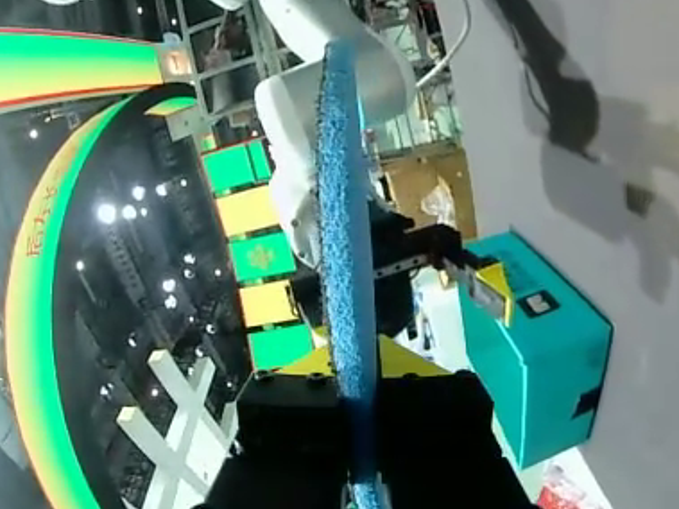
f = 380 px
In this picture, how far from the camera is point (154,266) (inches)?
That's 245.9 in.

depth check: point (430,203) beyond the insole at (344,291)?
yes

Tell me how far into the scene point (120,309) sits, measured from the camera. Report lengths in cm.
Approximately 530.0 cm.

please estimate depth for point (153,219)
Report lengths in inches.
Somewhere near 249.3 in.

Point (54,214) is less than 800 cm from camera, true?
yes

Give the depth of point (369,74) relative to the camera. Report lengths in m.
The depth is 0.334 m.

